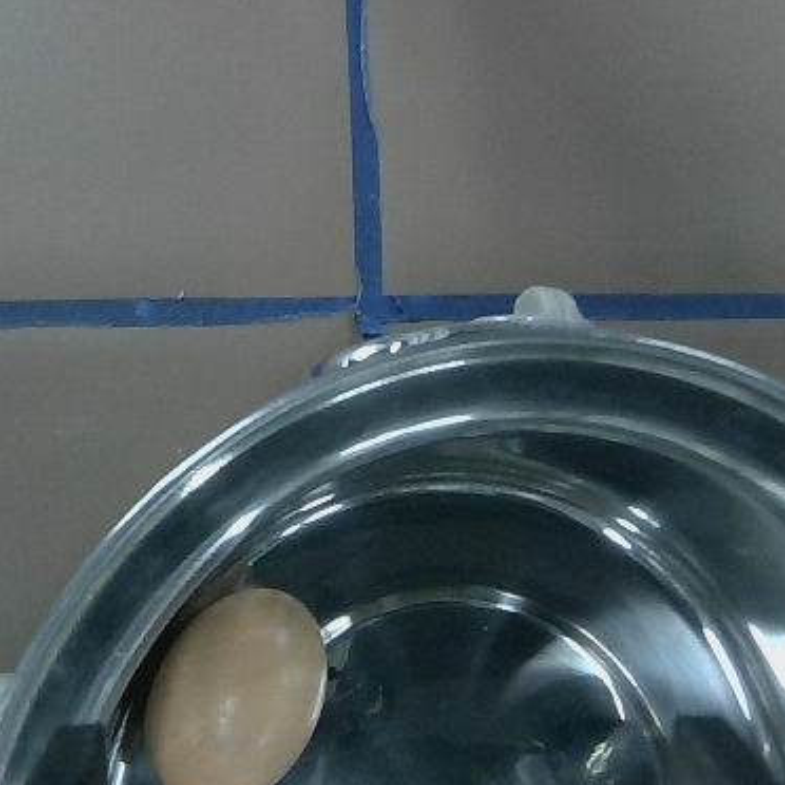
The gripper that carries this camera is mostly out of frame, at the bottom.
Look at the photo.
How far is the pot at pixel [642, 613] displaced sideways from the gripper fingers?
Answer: right 8.2 centimeters
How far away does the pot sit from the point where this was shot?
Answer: 27.8 centimeters
